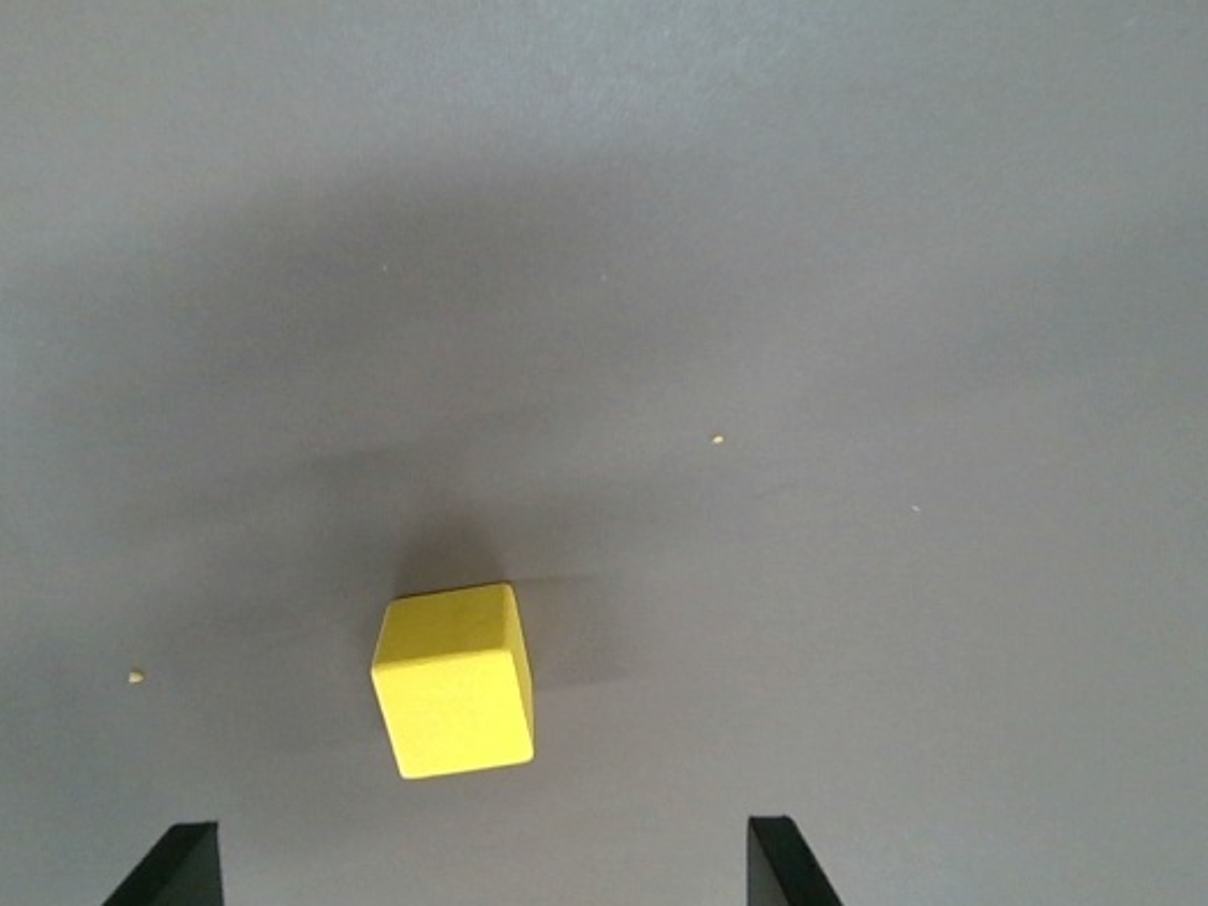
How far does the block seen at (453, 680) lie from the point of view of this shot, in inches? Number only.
12.2
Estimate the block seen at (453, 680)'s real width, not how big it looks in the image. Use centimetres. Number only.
5.3
